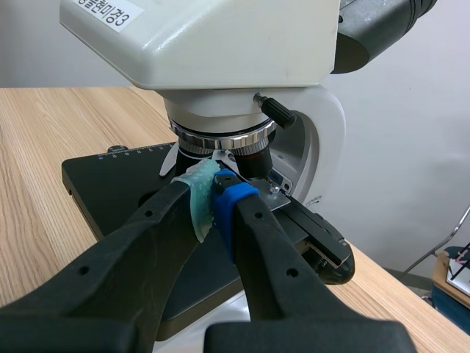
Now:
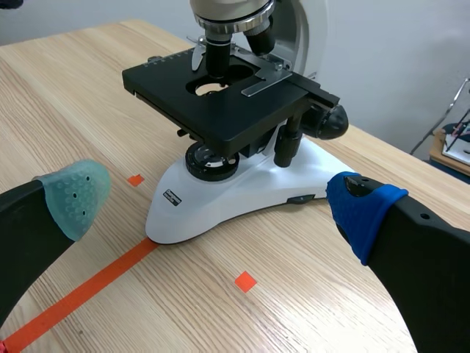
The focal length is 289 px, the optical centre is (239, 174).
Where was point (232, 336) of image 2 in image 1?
out of view
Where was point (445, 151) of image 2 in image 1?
[449, 279]
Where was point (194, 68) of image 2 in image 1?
[162, 172]
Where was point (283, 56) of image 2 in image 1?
[283, 173]
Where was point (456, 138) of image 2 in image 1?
[463, 266]
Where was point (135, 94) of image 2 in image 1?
[71, 195]
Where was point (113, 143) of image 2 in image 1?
[66, 221]
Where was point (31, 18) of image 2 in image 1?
[47, 67]
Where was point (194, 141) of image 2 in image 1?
hidden
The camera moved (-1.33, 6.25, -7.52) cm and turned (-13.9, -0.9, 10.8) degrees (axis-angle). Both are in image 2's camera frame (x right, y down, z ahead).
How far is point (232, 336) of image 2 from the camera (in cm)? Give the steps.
In image 1: out of view, so can't triangulate
Depth ≈ 29.1 cm
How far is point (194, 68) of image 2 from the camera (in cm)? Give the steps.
In image 1: (162, 172)
Lens distortion: small
Corrected for the turn = (162, 172) rotated by (13.9, 0.9, -10.8) degrees = (159, 116)
Shift in y = 116 − 68 = 48 px
Pixels from centre = 116 − 174 = -58 px
Depth = (focal length × move down − pixels from centre × move ahead) / shift = (289 × 6.25 − (-58) × (-7.52)) / 48 = (1806.25 − 436.16) / 48 = 1370.09 / 48 = 28.5 cm
